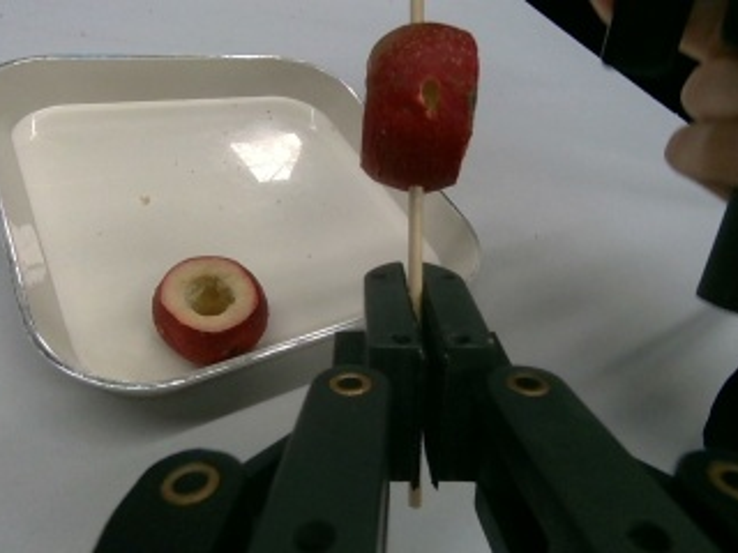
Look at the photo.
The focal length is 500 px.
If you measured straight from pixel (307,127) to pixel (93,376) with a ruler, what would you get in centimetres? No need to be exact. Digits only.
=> 16
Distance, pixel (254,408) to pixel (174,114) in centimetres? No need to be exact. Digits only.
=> 14
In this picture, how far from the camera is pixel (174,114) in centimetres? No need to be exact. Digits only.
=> 21
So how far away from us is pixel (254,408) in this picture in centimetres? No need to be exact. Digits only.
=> 14
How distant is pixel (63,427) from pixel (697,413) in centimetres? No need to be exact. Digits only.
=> 22
